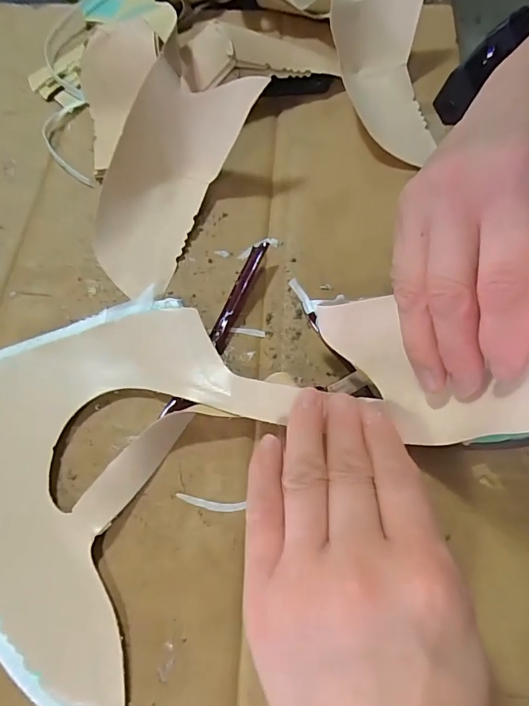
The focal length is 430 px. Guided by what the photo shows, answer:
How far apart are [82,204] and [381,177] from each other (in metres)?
0.20

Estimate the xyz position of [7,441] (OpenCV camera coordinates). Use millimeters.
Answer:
(-133, 46, 222)

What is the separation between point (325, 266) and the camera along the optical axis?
10.59 inches

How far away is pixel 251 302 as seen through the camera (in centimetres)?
26.3

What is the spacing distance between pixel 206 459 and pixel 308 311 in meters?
0.09

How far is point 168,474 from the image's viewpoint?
219 mm

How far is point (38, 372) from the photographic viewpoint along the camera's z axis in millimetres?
239

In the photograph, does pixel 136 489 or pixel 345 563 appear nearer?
pixel 345 563

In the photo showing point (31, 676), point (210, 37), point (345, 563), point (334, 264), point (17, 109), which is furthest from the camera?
point (17, 109)

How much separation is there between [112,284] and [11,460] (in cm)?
11.3

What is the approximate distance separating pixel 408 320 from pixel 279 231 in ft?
0.41

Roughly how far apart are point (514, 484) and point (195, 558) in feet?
0.51

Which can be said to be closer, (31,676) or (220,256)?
(31,676)

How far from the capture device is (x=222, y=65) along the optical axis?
29.9 centimetres

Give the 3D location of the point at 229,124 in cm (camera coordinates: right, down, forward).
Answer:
(-2.3, -14.7, 27.7)

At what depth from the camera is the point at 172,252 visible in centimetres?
27.4

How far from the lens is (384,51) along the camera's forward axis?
32.1 centimetres

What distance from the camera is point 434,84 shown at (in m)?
0.33

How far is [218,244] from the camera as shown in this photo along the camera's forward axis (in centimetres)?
28.0

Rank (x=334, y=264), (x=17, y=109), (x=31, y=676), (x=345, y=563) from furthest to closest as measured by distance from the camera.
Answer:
(x=17, y=109)
(x=334, y=264)
(x=31, y=676)
(x=345, y=563)

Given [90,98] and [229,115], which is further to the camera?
[90,98]

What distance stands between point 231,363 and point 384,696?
0.528 ft

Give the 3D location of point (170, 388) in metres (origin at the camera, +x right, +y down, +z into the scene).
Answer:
(-0.051, 0.019, 0.233)
